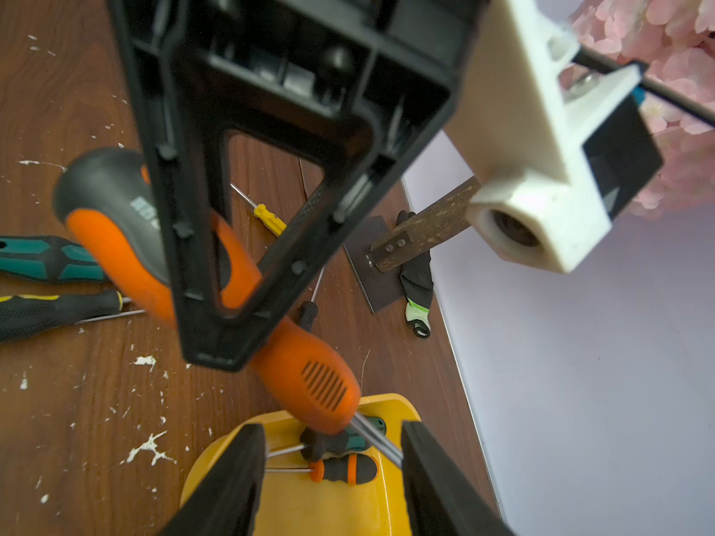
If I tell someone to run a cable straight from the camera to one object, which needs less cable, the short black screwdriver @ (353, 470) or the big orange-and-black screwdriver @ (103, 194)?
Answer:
the big orange-and-black screwdriver
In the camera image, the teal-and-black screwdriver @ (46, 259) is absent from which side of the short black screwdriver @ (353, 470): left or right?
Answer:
right
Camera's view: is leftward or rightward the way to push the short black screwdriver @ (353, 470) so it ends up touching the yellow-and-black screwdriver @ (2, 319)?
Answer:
leftward
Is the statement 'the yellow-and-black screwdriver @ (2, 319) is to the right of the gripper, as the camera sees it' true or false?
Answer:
false
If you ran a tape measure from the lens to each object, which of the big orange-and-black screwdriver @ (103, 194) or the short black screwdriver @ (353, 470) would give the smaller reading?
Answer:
the big orange-and-black screwdriver
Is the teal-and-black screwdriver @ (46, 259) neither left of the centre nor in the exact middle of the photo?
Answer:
no
